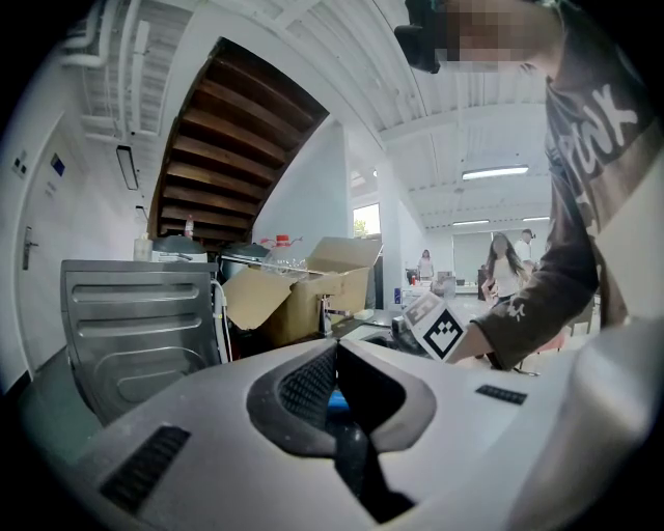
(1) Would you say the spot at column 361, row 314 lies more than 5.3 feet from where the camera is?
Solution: No
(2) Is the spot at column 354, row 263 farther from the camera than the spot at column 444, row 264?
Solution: No
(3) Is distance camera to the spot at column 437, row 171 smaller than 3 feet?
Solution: No
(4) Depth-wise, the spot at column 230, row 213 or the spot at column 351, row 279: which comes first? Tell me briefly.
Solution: The closer one is the spot at column 351, row 279.
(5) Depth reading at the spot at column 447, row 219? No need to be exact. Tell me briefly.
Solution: Estimated at 14 feet.
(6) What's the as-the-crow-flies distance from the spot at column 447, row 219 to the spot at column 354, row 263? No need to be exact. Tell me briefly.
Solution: It comes to 17 feet.
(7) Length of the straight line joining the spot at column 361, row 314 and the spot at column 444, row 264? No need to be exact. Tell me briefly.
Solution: I get 20 feet.
